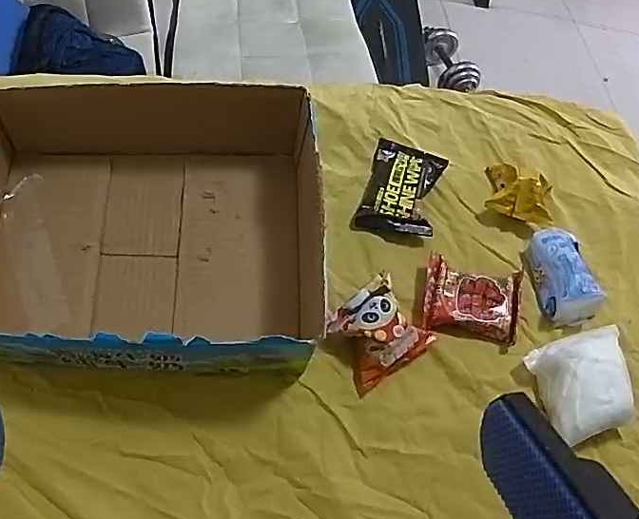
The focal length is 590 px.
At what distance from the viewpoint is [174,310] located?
53.5cm

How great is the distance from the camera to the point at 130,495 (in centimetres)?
45.4

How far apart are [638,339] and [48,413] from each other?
24.55 inches

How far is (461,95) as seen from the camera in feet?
2.364

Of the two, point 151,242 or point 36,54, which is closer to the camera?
point 151,242

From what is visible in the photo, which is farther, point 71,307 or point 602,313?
point 602,313

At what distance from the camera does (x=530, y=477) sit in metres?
0.101

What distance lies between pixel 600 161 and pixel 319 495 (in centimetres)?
54.2

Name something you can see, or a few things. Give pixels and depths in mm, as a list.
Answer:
- yellow crumpled wrapper [518, 194]: 653 mm
- yellow-covered table [198, 493]: 467 mm
- black pouch [397, 189]: 634 mm
- empty open cardboard box [131, 237]: 558 mm
- panda snack packet [376, 327]: 555 mm
- red packet [471, 300]: 594 mm

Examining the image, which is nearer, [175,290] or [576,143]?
[175,290]

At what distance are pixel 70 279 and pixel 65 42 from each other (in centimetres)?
63.2

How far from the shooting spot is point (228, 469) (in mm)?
482

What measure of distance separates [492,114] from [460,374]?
0.339 m

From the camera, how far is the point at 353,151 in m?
0.649

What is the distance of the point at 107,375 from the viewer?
49.6 cm

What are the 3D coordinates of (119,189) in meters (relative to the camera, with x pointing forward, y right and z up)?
(0.580, -0.205, 0.072)

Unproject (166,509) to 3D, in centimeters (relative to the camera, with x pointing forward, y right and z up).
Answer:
(45.6, -12.3, -21.4)

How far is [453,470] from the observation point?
1.685 ft
